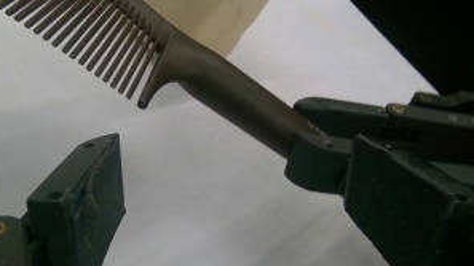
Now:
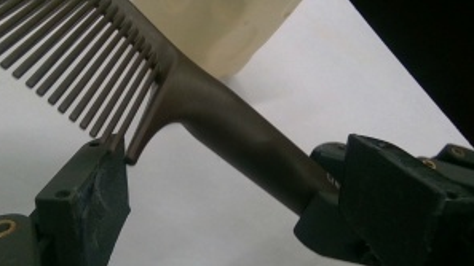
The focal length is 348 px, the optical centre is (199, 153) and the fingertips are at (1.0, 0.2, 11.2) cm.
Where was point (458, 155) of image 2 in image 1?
[426, 100]
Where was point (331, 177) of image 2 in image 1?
[311, 123]
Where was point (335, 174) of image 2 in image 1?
[316, 121]
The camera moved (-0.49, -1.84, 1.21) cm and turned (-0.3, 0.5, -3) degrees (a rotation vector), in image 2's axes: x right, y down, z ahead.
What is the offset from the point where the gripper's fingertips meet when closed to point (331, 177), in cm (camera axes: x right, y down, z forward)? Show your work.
In image 1: (311, 123)
Lens distortion: small
With the camera's turn undone = (311, 123) rotated by (0.3, -0.5, 3) degrees = (309, 127)
Shift in y = 127 - 177 = -50 px
Pixels from centre = 127 - 153 = -26 px
Depth = (focal length * move down - pixels from centre * move ahead) / shift = (348 * (-1.84) - (-26) * 1.21) / (-50) = (-640.32 - (-31.46)) / (-50) = -608.86 / (-50) = 12.2 cm
Right of the camera = (x - centre x) * depth / focal length = (331 - 199) * 12.2 / 348 = 4.6 cm
Down from the camera = (y - centre y) * depth / focal length = (177 - 153) * 12.2 / 348 = 0.8 cm
From the fingertips = (right, down, depth) - fingertips = (4.6, 0.8, 12.2) - (1.0, 0.2, 11.2) = (3.6, 0.6, 1.0) cm
If I closed now, would that point be between the fingertips? maybe
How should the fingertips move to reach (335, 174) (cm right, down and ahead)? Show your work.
In image 1: (316, 121)
Lens distortion: small
With the camera's turn undone = (316, 121) rotated by (0.3, -0.5, 3) degrees = (314, 125)
Shift in y = 125 - 174 = -49 px
Pixels from centre = 125 - 153 = -28 px
Depth = (focal length * move down - pixels from centre * move ahead) / shift = (348 * (-1.84) - (-28) * 1.21) / (-49) = (-640.32 - (-33.88)) / (-49) = -606.44 / (-49) = 12.4 cm
Right of the camera = (x - centre x) * depth / focal length = (335 - 199) * 12.4 / 348 = 4.8 cm
Down from the camera = (y - centre y) * depth / focal length = (174 - 153) * 12.4 / 348 = 0.7 cm
From the fingertips = (right, down, depth) - fingertips = (4.8, 0.7, 12.4) - (1.0, 0.2, 11.2) = (3.8, 0.5, 1.2) cm
If I closed now, would that point be between the fingertips? maybe
